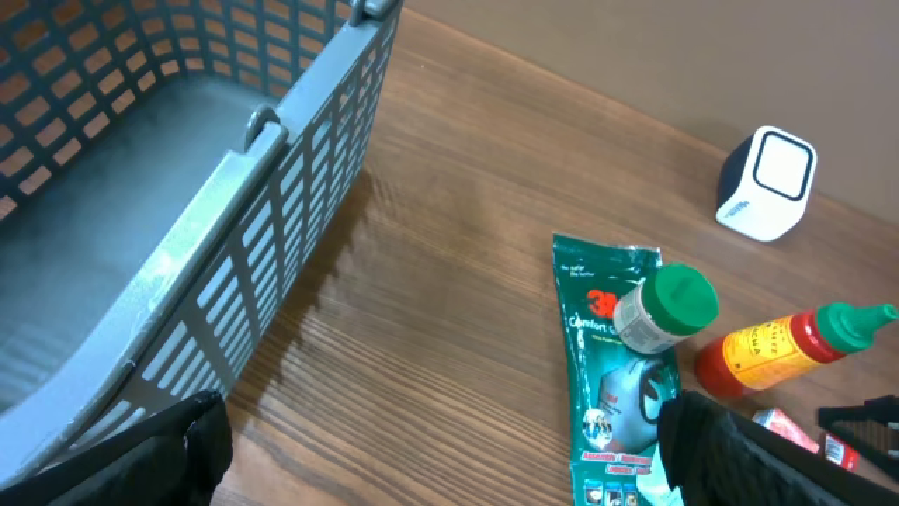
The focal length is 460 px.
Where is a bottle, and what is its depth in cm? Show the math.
Pixel: (776, 350)
Edges: (789, 316), (806, 371)
Span in the image = sqrt((806 - 789)^2 + (371 - 316)^2) = 58 px
Real span ≈ 4.9 cm
Distance = focal length * real span / span in the image = 460 * 4.9 / 58 = 38.9 cm
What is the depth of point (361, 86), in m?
0.282
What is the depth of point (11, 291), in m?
0.363
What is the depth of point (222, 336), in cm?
26.4
